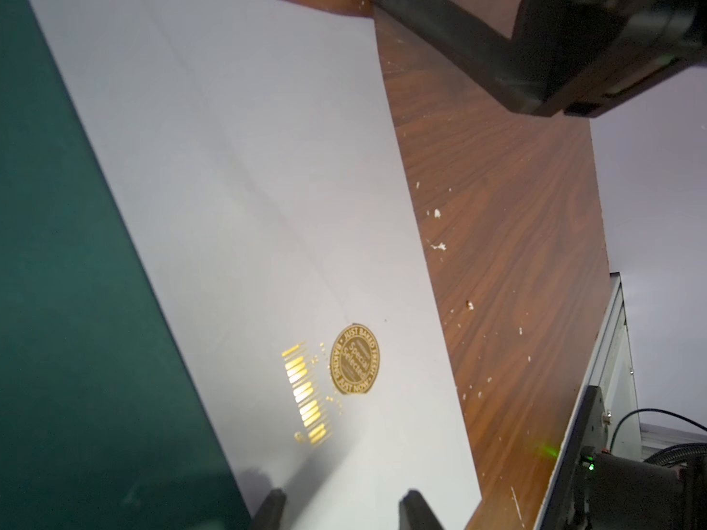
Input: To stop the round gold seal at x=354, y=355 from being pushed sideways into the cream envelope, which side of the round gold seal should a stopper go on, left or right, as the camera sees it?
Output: left
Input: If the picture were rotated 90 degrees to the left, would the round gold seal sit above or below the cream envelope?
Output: above
